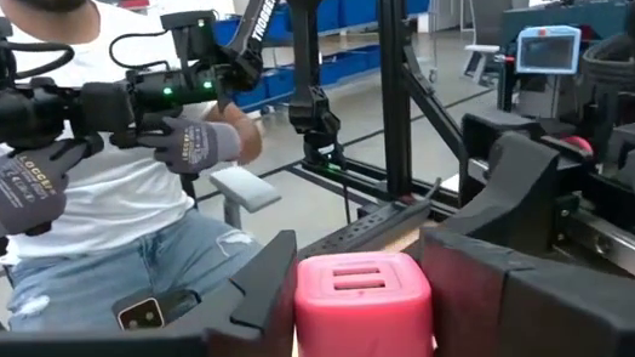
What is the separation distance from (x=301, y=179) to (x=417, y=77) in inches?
82.68

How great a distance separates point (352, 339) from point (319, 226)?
198.9 centimetres

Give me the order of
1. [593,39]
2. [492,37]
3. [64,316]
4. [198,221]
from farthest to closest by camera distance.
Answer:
[492,37] → [593,39] → [198,221] → [64,316]

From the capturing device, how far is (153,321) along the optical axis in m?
0.45

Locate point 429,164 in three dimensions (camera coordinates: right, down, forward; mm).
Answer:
(667, -83, 2372)

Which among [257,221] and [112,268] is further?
[257,221]

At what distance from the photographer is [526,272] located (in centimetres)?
6.3

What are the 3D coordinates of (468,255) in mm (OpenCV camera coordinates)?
(29, 15, 76)

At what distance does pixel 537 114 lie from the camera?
2275 mm

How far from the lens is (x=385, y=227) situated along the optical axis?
573mm

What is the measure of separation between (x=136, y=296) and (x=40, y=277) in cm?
36.9

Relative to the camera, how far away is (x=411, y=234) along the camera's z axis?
60.1cm

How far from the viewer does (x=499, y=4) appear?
261.9 centimetres

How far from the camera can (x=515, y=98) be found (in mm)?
2369

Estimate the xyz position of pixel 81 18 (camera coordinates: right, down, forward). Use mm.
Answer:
(-382, -258, 627)

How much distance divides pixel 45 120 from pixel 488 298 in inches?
17.12

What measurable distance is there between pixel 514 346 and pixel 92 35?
75.5cm

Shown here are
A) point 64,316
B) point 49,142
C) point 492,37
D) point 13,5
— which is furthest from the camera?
point 492,37

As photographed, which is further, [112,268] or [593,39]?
[593,39]

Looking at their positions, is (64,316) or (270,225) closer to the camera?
(64,316)

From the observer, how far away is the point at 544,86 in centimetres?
220.3

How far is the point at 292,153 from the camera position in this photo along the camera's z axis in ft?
9.98

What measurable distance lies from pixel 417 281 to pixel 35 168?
0.41m
